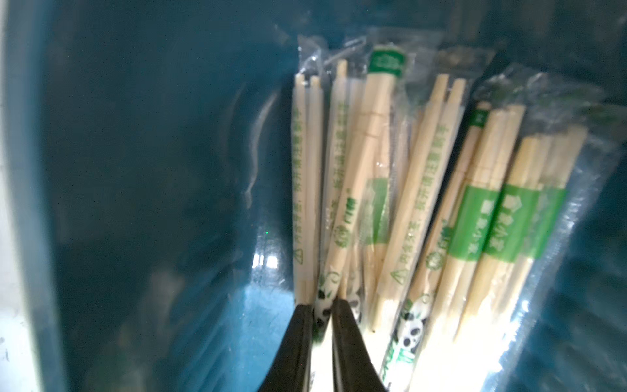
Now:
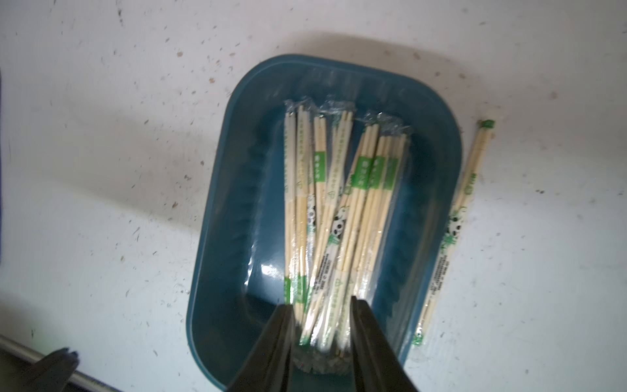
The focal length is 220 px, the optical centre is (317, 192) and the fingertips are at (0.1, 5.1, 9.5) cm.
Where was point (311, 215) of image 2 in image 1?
[354, 305]
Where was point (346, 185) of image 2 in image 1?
[433, 249]
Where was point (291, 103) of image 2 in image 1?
[317, 50]
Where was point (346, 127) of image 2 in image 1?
[446, 120]
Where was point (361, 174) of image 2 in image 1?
[475, 230]
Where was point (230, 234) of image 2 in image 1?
[183, 373]
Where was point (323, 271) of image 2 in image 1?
out of view
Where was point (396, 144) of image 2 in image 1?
[561, 154]
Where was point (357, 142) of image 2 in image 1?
[462, 147]
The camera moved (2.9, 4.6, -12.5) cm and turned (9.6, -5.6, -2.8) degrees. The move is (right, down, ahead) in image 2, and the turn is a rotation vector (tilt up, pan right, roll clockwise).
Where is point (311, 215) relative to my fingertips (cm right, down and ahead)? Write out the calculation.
Match in image 1: (354, 305)
Lens distortion: small
Without the rotation = (354, 305) rotated by (-9.6, 5.6, 2.8) degrees = (375, 362)
Shift in y = 362 - 215 = 147 px
Pixels from centre = 362 - 192 = 170 px
Depth = (focal length × move down - pixels from centre × move ahead) / shift = (220 × 4.6 - 170 × (-12.5)) / 147 = (1012 - (-2125)) / 147 = 3137 / 147 = 21.3 cm
Right of the camera ≈ -0.5 cm
Down from the camera ≈ 2.0 cm
Offset = (right, down, depth) - fingertips = (-0.5, 2.0, 21.3) - (0.1, 5.1, 9.5) = (-0.6, -3.1, 11.8) cm
Between the fingers? no
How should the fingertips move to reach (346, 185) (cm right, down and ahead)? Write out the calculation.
Match in image 1: (433, 249)
Lens distortion: small
Without the rotation = (433, 249) rotated by (-9.6, 5.6, 2.8) degrees = (467, 303)
Shift in x = 467 - 346 = 121 px
Pixels from centre = 467 - 317 = 150 px
Depth = (focal length × move right - pixels from centre × move ahead) / shift = (220 × 2.9 - 150 × (-12.5)) / 121 = (638 - (-1875)) / 121 = 2513 / 121 = 20.8 cm
Right of the camera = (x - centre x) × depth / focal length = (346 - 317) × 20.8 / 220 = 2.7 cm
Down from the camera = (y - centre y) × depth / focal length = (185 - 192) × 20.8 / 220 = -0.7 cm
Offset = (right, down, depth) - fingertips = (2.7, -0.7, 20.8) - (0.1, 5.1, 9.5) = (2.6, -5.8, 11.3) cm
Between the fingers? no
